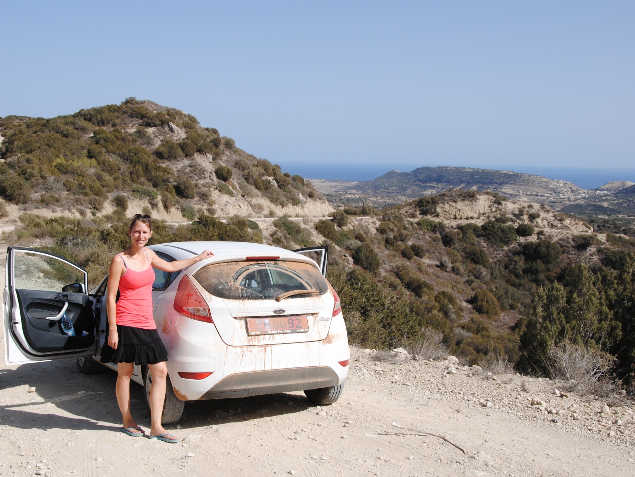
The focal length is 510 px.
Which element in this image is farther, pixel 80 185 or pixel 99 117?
pixel 99 117

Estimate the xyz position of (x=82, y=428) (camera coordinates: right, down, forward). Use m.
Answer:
(-2.01, 1.62, 4.32)

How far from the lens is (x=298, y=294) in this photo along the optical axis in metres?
4.30

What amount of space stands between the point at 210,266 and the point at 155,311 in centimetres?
70

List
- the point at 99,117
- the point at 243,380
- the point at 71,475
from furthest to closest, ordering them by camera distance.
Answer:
1. the point at 99,117
2. the point at 243,380
3. the point at 71,475

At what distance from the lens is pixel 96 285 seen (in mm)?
12170

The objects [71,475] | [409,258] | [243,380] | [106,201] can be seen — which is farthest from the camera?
[409,258]

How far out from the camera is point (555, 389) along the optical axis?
587 centimetres

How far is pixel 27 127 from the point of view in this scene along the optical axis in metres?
41.4

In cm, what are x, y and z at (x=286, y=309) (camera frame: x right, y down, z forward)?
(-25, 59, 419)

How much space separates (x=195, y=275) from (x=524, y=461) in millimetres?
2989

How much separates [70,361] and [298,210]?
32.8m

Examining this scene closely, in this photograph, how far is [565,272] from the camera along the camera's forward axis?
33.6 m

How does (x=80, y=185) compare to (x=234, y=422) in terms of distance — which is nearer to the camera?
(x=234, y=422)

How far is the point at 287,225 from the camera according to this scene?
30479mm

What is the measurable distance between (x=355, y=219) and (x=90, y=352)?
110ft

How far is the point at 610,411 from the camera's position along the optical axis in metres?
5.12

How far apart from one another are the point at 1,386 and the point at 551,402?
599cm

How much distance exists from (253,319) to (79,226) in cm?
1622

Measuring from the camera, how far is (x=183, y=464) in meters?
3.63

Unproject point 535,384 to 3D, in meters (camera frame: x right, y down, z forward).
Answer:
(2.64, 1.77, 6.15)

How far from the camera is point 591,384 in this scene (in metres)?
5.77

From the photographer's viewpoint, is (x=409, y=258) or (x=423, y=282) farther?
(x=409, y=258)
